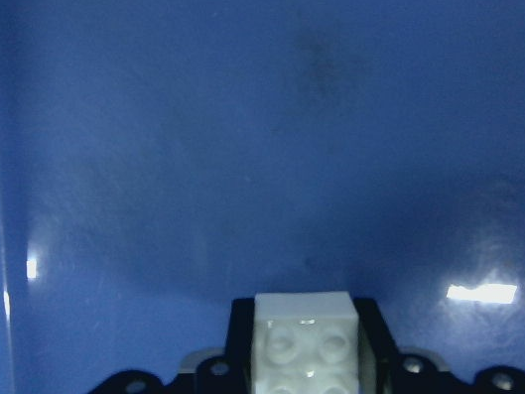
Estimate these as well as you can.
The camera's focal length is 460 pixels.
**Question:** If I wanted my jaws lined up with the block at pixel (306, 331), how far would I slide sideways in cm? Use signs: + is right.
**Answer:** -0.3

